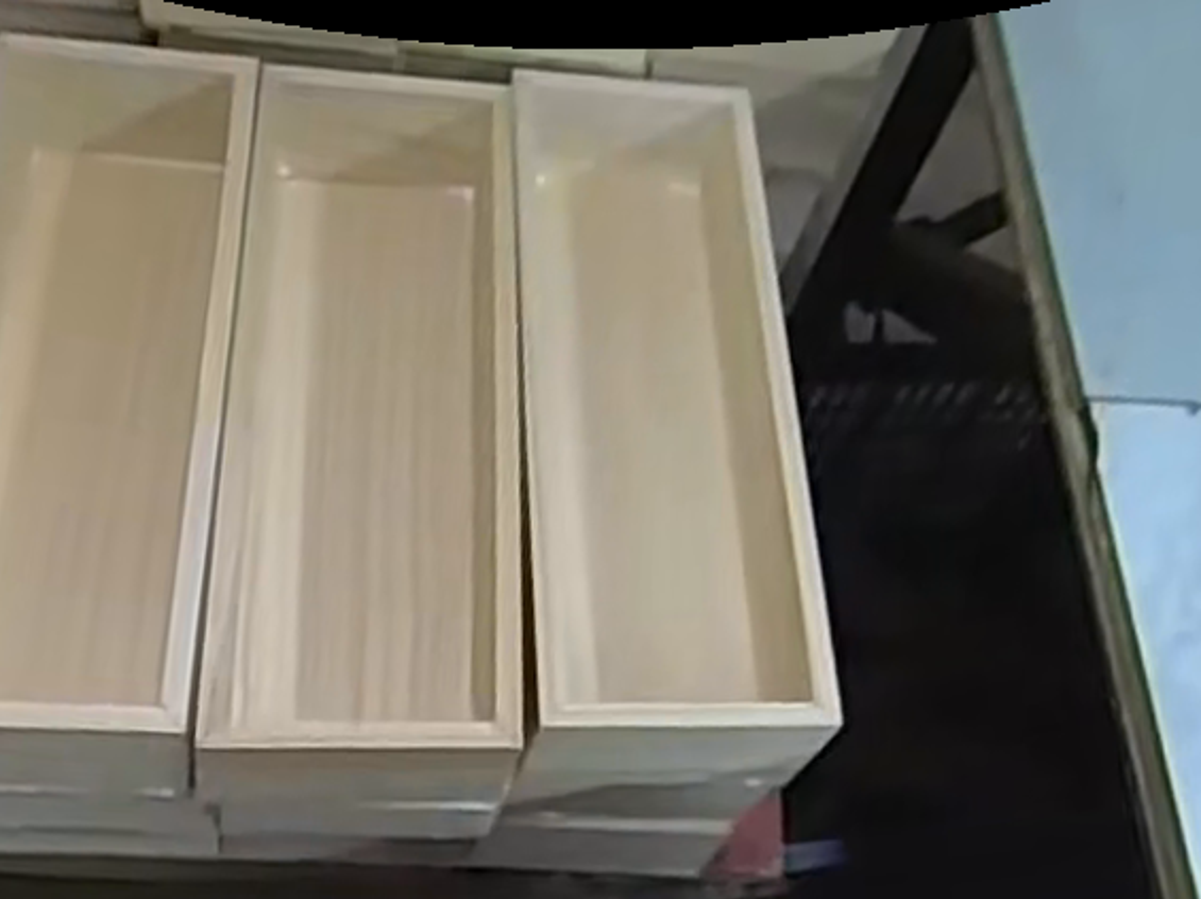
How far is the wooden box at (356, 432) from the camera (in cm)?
56.5
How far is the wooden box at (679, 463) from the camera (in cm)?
58.2
